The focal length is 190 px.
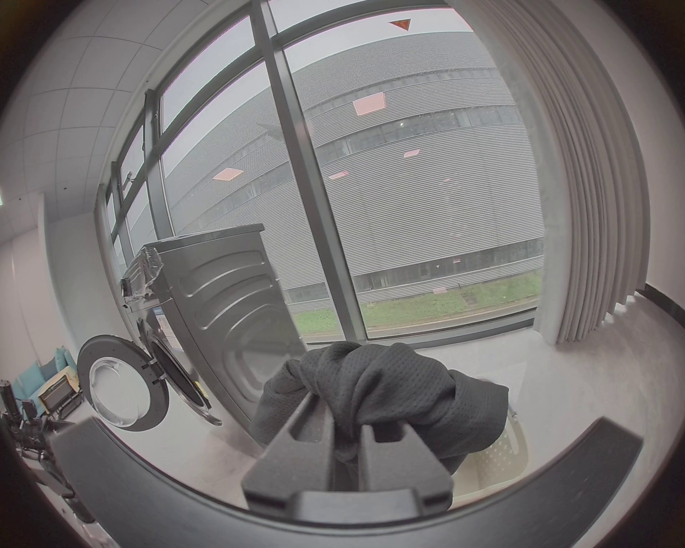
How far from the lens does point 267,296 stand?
58.2 cm

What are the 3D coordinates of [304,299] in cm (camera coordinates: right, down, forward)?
(-22.9, 15.4, 107.8)

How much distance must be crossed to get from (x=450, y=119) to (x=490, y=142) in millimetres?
207

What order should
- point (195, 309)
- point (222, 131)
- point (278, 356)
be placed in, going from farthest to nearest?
point (222, 131) > point (278, 356) > point (195, 309)

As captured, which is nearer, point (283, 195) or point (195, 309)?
point (195, 309)

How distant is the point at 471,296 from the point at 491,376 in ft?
1.386

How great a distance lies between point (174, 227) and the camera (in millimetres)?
1296

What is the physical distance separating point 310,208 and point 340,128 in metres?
0.406

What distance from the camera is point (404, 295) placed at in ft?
3.120

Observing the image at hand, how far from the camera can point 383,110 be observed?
0.648m

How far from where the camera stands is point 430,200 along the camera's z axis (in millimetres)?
754

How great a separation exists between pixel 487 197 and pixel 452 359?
0.795 m

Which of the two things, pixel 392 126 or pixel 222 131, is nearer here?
pixel 392 126

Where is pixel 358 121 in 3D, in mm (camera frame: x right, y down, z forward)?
(66, -684, 692)

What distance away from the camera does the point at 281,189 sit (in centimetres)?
90.4

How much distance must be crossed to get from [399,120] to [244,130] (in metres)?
0.867

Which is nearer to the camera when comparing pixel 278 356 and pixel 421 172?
pixel 278 356

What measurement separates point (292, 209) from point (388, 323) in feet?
2.673

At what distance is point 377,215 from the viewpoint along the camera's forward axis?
837 mm

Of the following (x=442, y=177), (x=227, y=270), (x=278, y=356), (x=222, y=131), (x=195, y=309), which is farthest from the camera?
(x=222, y=131)

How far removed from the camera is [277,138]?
81.4 cm

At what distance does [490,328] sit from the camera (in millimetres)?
834

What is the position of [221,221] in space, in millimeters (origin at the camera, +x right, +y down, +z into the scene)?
(-828, -350, 1103)
